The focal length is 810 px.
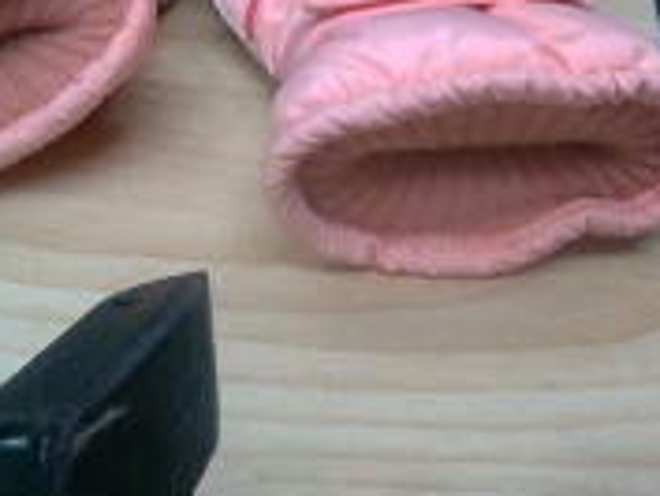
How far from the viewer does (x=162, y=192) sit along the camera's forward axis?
0.209 m

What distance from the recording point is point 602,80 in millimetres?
154

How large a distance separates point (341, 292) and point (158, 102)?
9.5 cm

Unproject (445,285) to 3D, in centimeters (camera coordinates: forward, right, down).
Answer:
(18.2, 2.7, 0.8)

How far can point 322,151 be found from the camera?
0.523 feet

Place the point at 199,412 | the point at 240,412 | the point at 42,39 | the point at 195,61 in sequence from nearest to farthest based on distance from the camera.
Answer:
the point at 199,412
the point at 240,412
the point at 42,39
the point at 195,61

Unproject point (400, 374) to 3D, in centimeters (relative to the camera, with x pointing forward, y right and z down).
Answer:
(16.2, 1.5, 2.6)

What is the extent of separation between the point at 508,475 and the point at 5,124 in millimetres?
138

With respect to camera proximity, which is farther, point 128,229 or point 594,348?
point 128,229

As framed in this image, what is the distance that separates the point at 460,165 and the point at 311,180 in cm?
3.3

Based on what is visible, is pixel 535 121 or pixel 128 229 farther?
pixel 128 229

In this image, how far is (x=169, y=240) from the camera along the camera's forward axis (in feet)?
0.639

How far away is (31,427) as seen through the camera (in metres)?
0.064

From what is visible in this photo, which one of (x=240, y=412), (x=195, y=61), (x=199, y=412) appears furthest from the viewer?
(x=195, y=61)

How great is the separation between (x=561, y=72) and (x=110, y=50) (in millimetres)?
105

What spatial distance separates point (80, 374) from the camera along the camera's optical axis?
0.073 meters

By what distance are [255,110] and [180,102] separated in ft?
0.071

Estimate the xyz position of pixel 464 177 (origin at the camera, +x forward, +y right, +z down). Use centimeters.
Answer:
(17.6, 3.0, -1.5)

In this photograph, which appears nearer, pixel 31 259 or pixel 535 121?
pixel 535 121

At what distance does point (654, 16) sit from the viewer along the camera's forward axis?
29.8 cm

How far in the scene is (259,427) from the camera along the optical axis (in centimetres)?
15.4

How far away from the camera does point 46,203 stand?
20.6 cm
